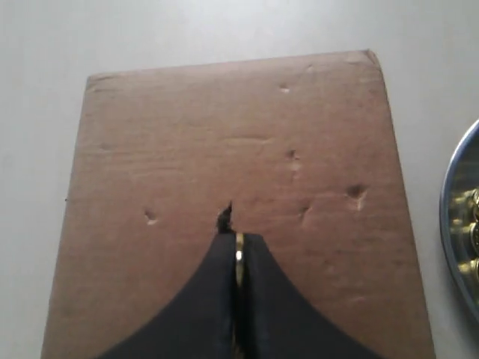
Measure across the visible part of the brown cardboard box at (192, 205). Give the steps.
Real span ≈ 13.0 cm
Edges: (67, 205), (406, 205)
Apparent span = 406 − 67 = 339 px
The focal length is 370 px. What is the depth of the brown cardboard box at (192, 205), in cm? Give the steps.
Distance from the camera = focal length × real span ÷ apparent span = 370 × 13.0 ÷ 339 = 14.2 cm
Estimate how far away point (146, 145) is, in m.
0.156
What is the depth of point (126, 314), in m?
0.132
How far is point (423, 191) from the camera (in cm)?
23.4
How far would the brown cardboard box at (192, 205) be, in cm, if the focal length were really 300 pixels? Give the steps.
Distance from the camera = focal length × real span ÷ apparent span = 300 × 13.0 ÷ 339 = 11.5 cm
